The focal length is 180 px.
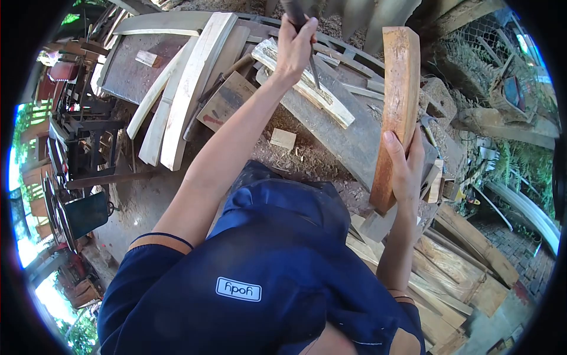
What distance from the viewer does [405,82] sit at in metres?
0.167

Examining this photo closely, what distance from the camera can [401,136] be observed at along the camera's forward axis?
20.5cm

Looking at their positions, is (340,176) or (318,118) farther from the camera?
(340,176)

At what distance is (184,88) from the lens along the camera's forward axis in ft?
1.615

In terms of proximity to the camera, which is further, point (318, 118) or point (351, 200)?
point (351, 200)

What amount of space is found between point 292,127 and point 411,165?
0.423m

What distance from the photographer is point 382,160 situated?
9.88 inches

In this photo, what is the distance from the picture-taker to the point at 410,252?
0.253 m

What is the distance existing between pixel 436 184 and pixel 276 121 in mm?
650

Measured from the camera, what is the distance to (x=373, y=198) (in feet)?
0.947

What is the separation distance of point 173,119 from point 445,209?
1.544 m

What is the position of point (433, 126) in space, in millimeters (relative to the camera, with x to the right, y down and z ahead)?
(560, -203, 518)

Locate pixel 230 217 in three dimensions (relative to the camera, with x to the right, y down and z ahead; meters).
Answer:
(-0.101, 0.066, 0.300)

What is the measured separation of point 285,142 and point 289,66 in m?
0.344

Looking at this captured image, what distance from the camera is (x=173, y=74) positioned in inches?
19.36

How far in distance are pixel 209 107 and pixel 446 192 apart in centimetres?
95.6

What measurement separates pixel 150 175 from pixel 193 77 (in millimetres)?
1261

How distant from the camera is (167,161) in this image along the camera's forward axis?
0.580 m

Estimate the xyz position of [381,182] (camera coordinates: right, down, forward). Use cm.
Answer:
(14.9, 0.5, 26.6)

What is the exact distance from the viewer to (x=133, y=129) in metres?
0.570
